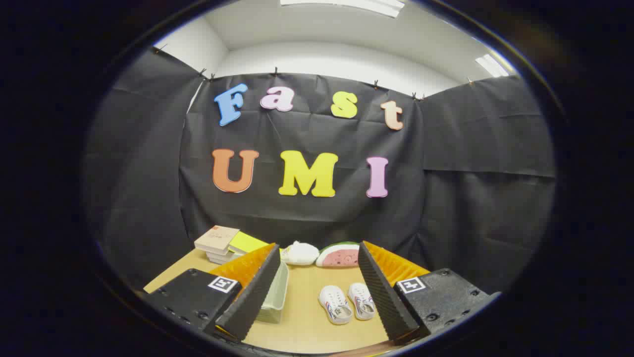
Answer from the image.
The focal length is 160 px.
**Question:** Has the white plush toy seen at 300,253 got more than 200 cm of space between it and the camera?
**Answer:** No.

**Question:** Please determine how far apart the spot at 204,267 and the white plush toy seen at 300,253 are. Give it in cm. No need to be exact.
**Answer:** 49 cm.

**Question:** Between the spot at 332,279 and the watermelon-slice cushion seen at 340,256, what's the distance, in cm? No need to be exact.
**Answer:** 15 cm.

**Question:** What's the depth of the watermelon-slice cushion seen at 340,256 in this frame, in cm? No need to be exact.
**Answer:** 69 cm.

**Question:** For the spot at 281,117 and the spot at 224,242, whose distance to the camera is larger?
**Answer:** The spot at 281,117.

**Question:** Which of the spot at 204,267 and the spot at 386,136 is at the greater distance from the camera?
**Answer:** The spot at 386,136.

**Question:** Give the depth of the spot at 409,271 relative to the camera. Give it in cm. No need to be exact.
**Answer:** 8 cm.

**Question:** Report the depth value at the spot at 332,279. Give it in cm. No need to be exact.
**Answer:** 57 cm.

